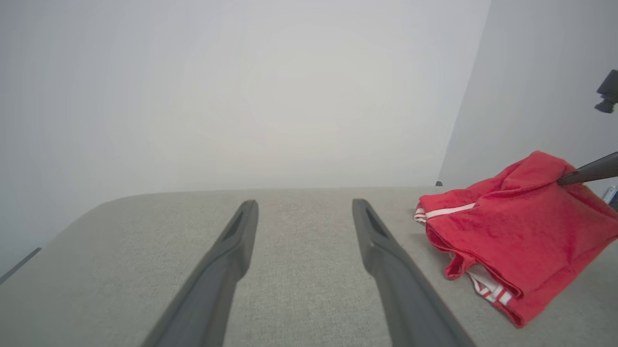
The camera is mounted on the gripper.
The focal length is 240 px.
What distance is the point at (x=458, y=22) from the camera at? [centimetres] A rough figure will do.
61
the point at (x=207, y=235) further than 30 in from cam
No.
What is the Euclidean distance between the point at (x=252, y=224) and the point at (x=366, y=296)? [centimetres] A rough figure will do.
22
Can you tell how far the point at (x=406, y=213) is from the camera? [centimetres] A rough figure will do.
41
